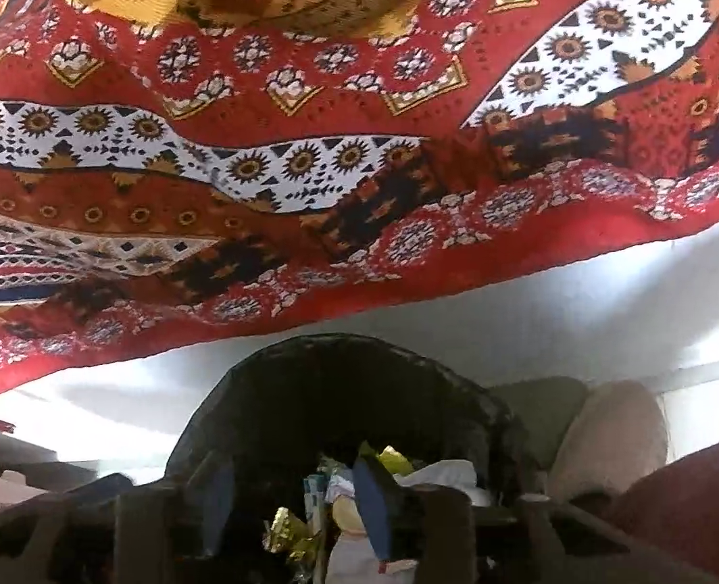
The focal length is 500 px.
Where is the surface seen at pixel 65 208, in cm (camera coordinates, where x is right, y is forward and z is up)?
(-12.7, 19.1, 4.0)

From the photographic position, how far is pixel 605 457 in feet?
1.339

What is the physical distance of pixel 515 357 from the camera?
16.59 inches

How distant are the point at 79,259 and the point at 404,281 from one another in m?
0.169

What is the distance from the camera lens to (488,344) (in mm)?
395

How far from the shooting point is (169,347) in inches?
12.12

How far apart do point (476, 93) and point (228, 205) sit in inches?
4.45

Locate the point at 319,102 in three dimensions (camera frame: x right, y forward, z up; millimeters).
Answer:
(-13, 172, 69)

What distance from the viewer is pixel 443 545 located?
0.070 metres

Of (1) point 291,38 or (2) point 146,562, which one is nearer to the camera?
(2) point 146,562

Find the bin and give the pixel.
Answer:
[331, 378]

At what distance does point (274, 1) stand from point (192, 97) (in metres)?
0.041

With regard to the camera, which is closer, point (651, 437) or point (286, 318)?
point (286, 318)

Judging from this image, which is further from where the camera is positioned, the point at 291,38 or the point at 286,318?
the point at 286,318

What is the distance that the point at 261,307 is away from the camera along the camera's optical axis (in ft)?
0.893

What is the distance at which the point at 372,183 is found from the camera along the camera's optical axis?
0.695ft

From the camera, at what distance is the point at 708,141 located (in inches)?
6.54

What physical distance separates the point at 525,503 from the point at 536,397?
0.435 metres
